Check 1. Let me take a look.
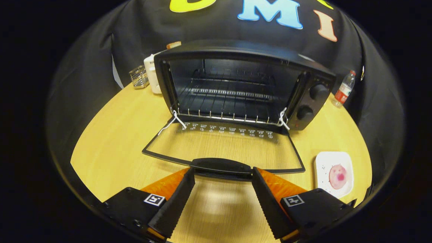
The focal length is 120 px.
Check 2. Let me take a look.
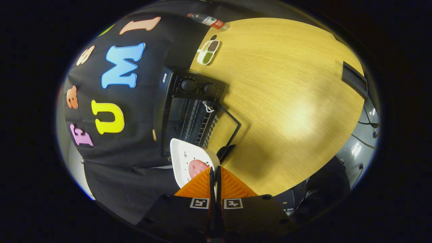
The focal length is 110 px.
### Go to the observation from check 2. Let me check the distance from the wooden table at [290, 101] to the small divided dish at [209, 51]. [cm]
The segment joining the wooden table at [290, 101] and the small divided dish at [209, 51] has a length of 47.6 cm.

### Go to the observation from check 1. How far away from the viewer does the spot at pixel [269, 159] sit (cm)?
The scene depth at the spot at pixel [269, 159] is 21.5 cm.

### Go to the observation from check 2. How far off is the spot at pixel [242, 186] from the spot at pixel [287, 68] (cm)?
Going straight from the spot at pixel [287, 68] to the spot at pixel [242, 186] covers 29.5 cm.

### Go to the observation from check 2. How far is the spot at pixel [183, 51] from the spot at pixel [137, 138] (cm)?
The real-world distance between the spot at pixel [183, 51] and the spot at pixel [137, 138] is approximately 86.6 cm.

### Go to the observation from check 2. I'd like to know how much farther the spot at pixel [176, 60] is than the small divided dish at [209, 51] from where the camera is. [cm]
How much farther the spot at pixel [176, 60] is than the small divided dish at [209, 51] from the camera: 14.2 cm.

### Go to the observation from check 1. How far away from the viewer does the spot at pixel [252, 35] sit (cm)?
The spot at pixel [252, 35] has a depth from the camera of 44.8 cm.

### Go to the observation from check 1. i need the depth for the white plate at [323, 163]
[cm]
The camera is separated from the white plate at [323, 163] by 17.7 cm.

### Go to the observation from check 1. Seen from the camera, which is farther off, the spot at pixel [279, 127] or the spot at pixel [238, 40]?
As for the spot at pixel [279, 127] and the spot at pixel [238, 40], the farther away is the spot at pixel [238, 40].

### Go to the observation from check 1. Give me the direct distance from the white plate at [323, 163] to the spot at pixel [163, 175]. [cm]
The 3D distance between the white plate at [323, 163] and the spot at pixel [163, 175] comes to 35.2 cm.

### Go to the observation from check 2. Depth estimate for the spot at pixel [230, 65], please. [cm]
From the lens, the spot at pixel [230, 65] is about 35.9 cm away.

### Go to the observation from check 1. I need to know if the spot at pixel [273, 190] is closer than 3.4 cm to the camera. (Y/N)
N

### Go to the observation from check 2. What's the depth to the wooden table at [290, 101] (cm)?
Relative to the camera, the wooden table at [290, 101] sits at a depth of 20.6 cm.

